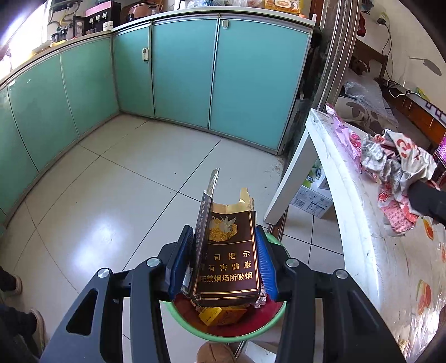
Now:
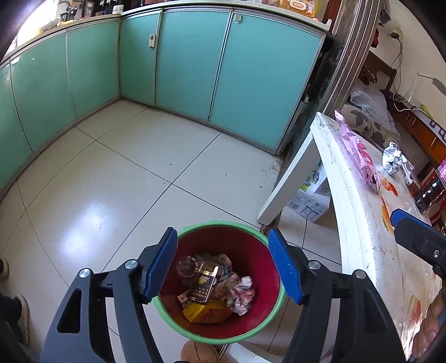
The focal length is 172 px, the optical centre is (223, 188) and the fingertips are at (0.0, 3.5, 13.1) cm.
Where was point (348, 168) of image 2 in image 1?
[342, 160]
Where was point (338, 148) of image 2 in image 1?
[332, 141]
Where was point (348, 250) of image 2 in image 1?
[348, 240]
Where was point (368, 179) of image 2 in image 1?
[363, 168]
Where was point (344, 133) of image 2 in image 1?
[337, 126]
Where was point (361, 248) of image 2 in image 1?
[360, 237]
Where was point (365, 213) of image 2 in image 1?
[361, 202]
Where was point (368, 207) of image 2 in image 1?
[364, 195]
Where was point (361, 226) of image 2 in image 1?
[359, 215]
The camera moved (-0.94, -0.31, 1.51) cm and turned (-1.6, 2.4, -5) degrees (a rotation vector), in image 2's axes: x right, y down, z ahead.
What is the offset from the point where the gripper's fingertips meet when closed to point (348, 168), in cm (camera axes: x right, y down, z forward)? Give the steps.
Same point in image 1: (342, 160)
Lens distortion: too large to triangulate
Depth ≈ 20.1 cm
Right of the camera ≈ 18.3 cm
Down from the camera ≈ -2.8 cm
Offset = (right, down, depth) - fingertips = (18.3, -2.8, 20.1) - (0.0, 3.5, 13.1) = (18.3, -6.3, 7.0) cm
Would the fingertips close on that exact spot? no
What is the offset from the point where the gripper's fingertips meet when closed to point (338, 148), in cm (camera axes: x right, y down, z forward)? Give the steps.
Same point in image 1: (332, 141)
Lens distortion: too large to triangulate
Depth ≈ 23.6 cm
Right of the camera ≈ 19.5 cm
Down from the camera ≈ -6.7 cm
Offset = (right, down, depth) - fingertips = (19.5, -6.7, 23.6) - (0.0, 3.5, 13.1) = (19.5, -10.2, 10.5) cm
Would the fingertips close on that exact spot? no
